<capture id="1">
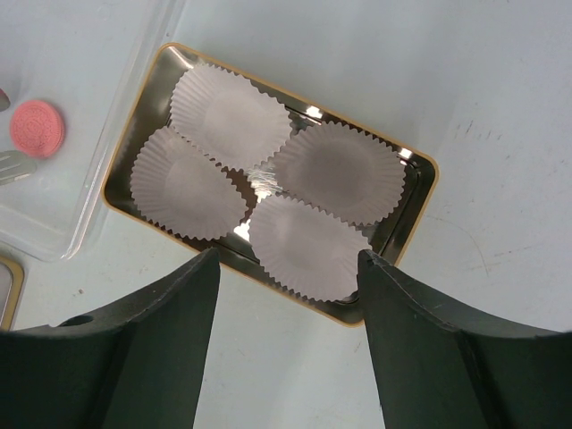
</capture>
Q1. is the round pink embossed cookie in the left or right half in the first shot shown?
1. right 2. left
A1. 2. left

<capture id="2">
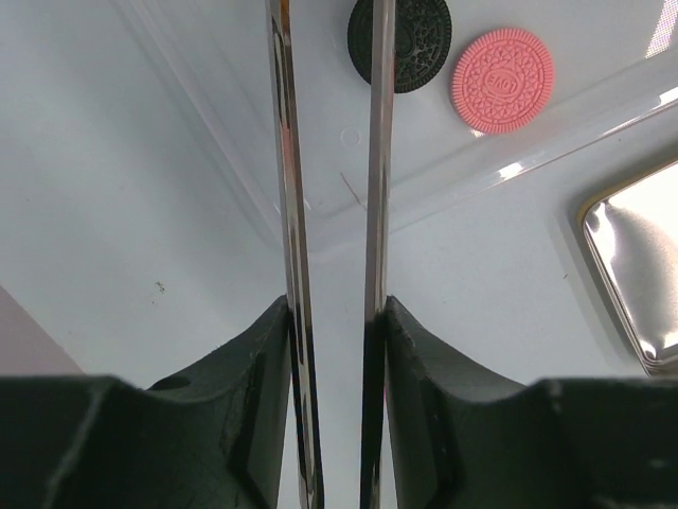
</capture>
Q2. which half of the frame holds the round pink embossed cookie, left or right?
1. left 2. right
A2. 2. right

